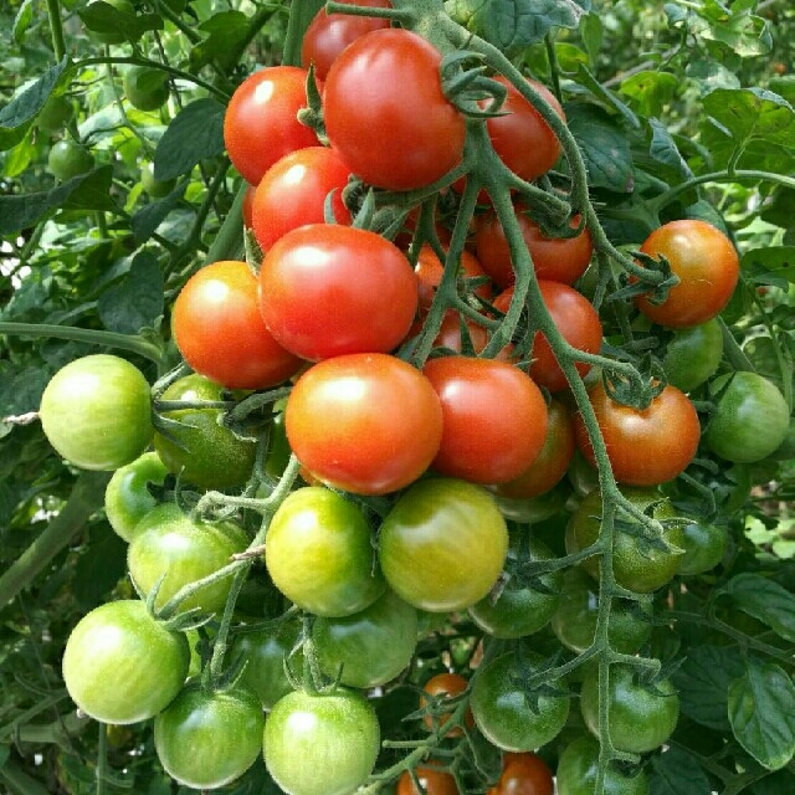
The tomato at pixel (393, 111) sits 0.279 m from the camera.
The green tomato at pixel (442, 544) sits 0.278 m from the camera.
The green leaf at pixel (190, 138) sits 0.432 m from the camera.
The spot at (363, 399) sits 0.268 m from the camera.
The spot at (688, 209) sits 0.435 m from the camera.
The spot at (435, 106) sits 0.281 m from the camera.
